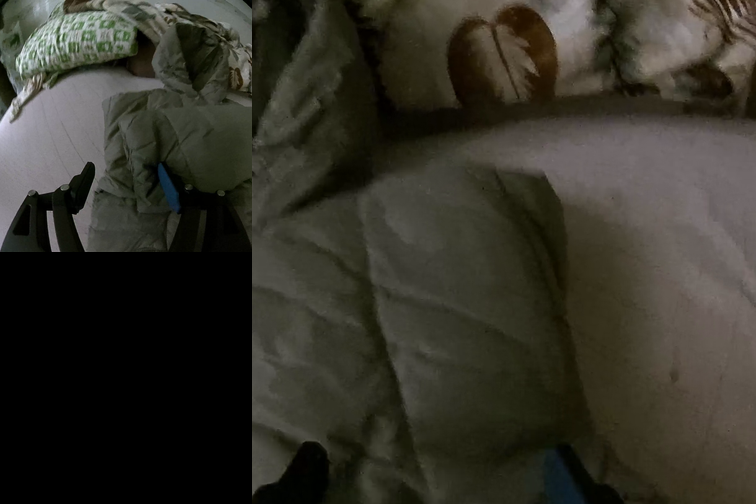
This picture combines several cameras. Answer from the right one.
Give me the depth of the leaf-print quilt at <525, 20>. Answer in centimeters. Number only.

31.9

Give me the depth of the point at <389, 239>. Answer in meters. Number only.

0.157

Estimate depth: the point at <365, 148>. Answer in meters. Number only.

0.285

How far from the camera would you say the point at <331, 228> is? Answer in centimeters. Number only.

16.4

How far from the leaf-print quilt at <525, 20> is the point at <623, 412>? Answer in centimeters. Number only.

33.6

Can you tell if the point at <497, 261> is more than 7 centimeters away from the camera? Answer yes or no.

Yes

